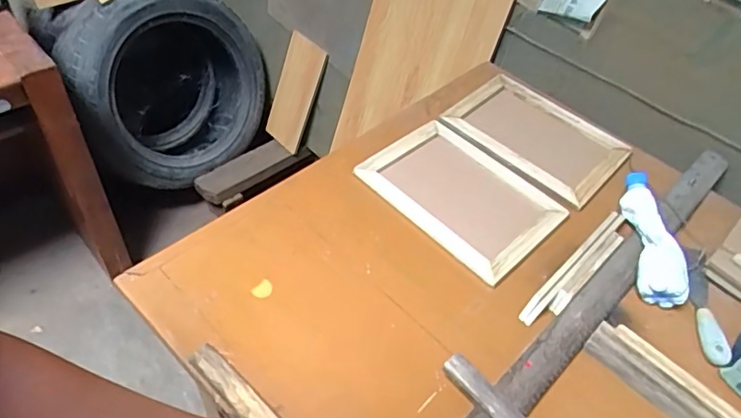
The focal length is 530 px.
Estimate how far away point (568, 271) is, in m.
0.764
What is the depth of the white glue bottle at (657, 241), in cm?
80.3
